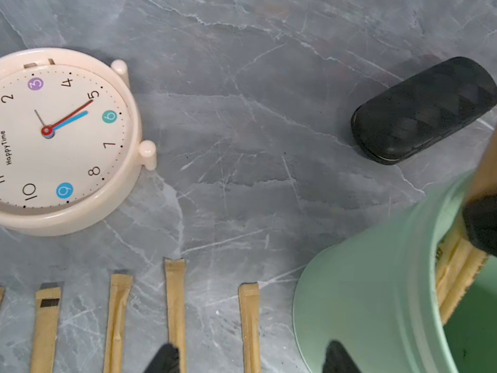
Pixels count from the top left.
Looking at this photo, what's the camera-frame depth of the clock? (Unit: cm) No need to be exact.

23 cm

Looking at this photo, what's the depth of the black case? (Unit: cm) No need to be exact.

31 cm

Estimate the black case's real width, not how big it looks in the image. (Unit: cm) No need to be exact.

6 cm

